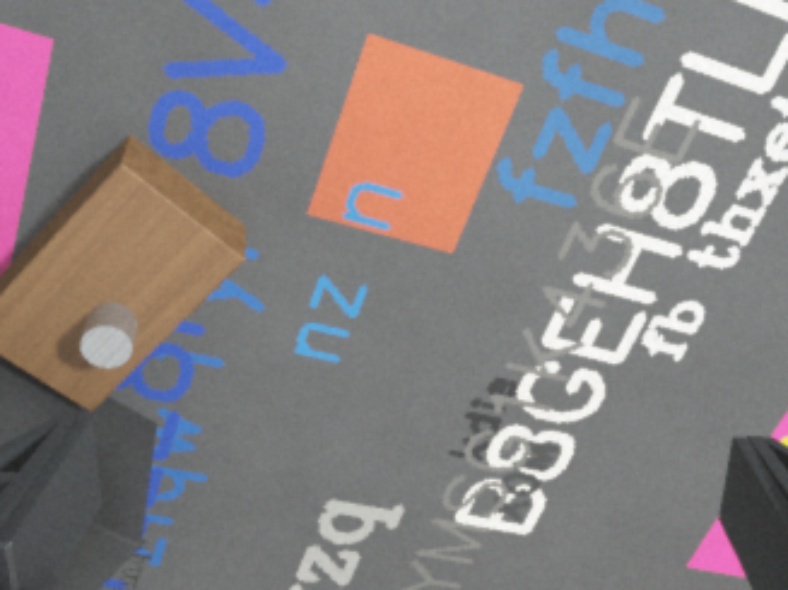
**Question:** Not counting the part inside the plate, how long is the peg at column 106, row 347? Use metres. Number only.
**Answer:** 0.012

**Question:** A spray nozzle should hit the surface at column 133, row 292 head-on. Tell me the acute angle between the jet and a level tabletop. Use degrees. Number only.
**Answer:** 89

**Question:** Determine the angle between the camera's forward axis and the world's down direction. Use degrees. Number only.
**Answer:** 31

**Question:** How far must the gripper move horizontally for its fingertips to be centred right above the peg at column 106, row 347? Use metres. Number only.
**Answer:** 0.083

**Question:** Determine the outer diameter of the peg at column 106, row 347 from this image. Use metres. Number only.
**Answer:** 0.013

